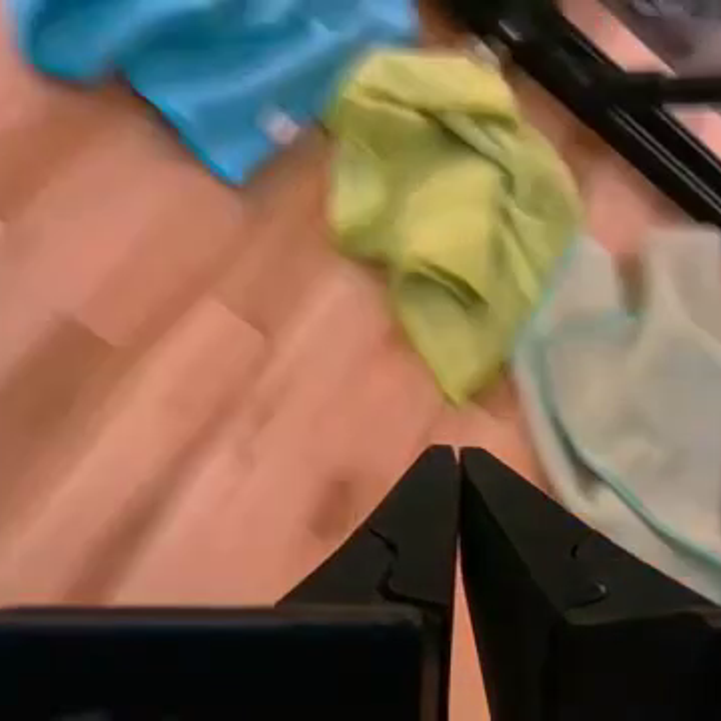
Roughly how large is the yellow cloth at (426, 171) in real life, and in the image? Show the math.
Actual span ≈ 18.4 cm
Opposite edges: (354, 71), (528, 312)
Apparent span = √((528 - 354)² + (312 - 71)²) = 297 px
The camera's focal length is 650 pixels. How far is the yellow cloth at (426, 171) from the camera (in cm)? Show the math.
Distance = focal length · actual span / apparent span = 650 · 18.4 / 297 = 40.3 cm
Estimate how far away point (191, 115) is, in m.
0.34
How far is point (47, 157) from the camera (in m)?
0.31
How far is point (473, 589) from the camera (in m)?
0.09
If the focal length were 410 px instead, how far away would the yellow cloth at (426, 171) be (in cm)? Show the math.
Distance = focal length · actual span / apparent span = 410 · 18.4 / 297 = 25.4 cm
